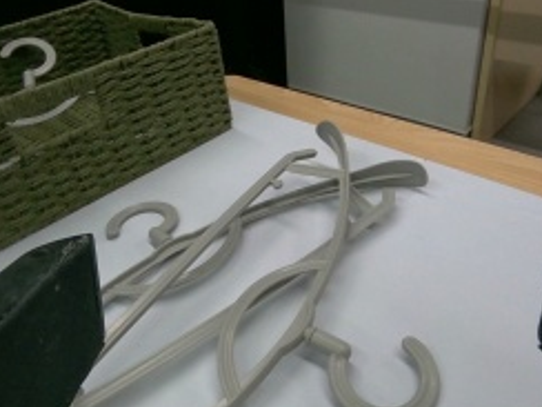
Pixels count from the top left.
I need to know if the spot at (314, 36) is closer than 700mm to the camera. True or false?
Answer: false
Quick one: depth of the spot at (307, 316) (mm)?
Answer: roughly 304mm
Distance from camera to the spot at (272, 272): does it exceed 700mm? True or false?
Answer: false
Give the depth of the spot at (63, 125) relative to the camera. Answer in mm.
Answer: roughly 436mm
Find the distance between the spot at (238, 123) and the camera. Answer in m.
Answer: roughly 0.583m
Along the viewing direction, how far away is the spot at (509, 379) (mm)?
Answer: roughly 272mm
